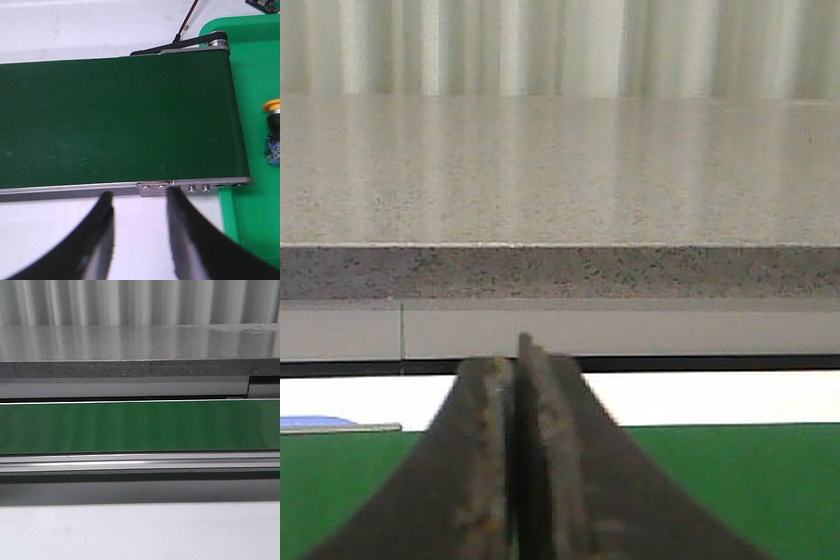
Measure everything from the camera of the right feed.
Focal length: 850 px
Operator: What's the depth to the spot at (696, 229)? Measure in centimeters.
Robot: Around 61.0 cm.
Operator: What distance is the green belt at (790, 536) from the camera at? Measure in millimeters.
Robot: Around 345 mm.
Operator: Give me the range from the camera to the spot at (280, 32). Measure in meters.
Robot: 1.038 m from the camera.
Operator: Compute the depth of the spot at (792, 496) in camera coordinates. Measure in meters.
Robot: Roughly 0.370 m from the viewpoint.
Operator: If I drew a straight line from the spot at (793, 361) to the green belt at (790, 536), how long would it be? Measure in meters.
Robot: About 0.293 m apart.
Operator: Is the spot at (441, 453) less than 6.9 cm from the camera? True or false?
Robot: false
